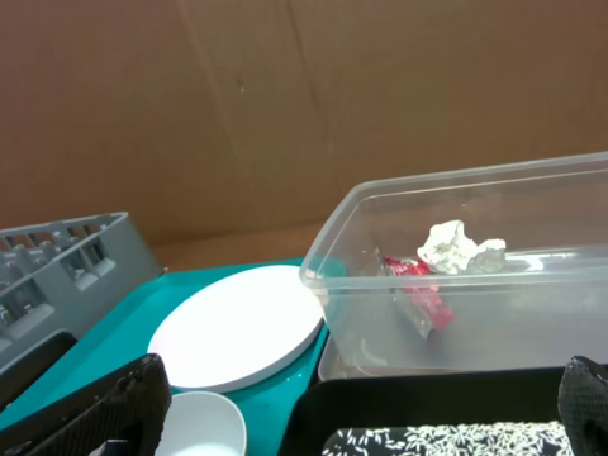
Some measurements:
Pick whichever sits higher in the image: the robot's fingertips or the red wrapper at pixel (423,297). the red wrapper at pixel (423,297)
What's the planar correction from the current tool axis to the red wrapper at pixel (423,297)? right by 4.1 centimeters / down by 8.9 centimeters
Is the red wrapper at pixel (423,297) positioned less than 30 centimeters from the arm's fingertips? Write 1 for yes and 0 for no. 1
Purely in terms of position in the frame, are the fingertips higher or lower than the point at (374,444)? higher
